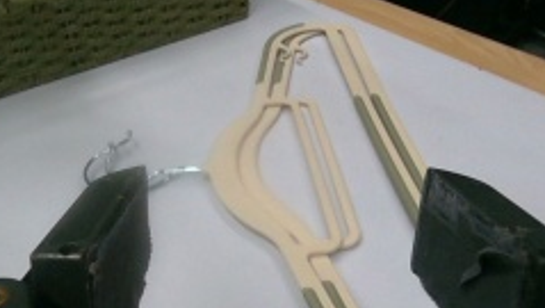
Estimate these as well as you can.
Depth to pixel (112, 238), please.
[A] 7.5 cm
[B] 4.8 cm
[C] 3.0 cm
A
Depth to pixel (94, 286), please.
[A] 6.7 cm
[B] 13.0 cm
A
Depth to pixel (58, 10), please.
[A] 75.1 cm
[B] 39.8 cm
B
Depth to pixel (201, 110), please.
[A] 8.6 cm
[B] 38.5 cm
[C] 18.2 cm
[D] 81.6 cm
B
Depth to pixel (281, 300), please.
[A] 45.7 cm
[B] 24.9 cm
B
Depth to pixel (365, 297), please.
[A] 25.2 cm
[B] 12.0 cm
A
